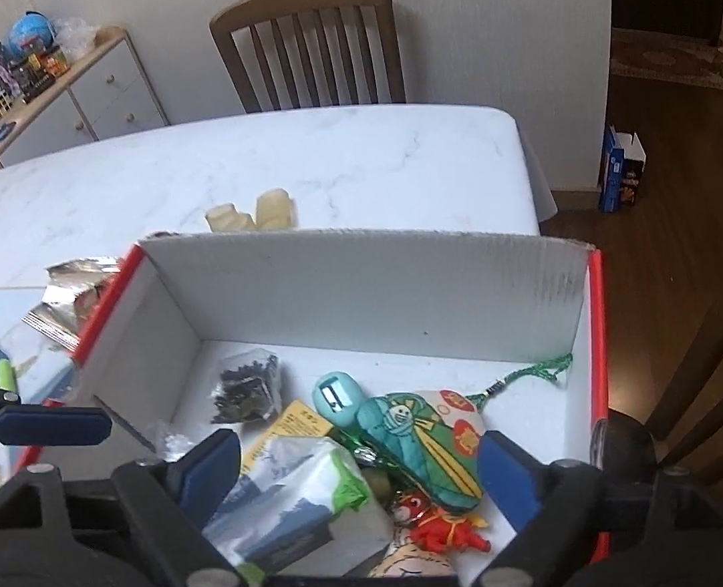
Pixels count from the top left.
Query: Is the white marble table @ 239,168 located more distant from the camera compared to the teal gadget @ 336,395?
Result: yep
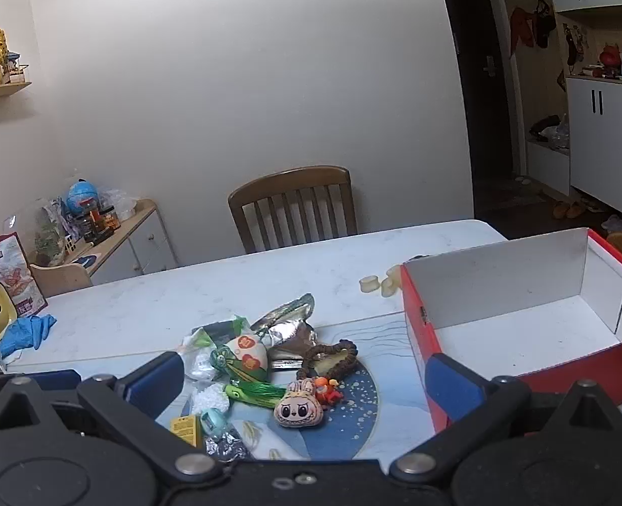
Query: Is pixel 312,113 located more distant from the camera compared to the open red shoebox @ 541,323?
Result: yep
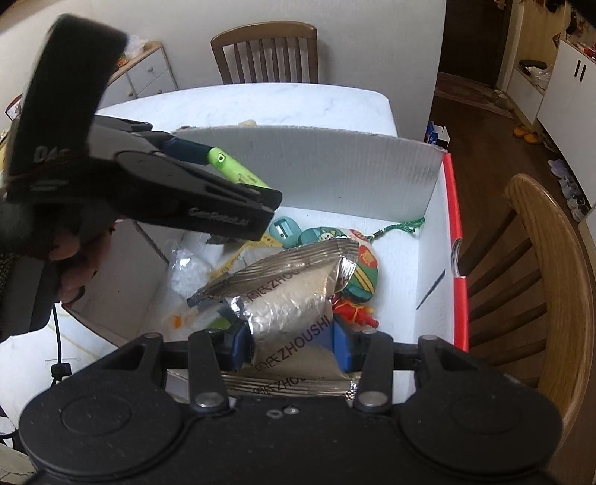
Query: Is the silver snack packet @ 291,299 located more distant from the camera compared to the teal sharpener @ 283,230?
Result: nope
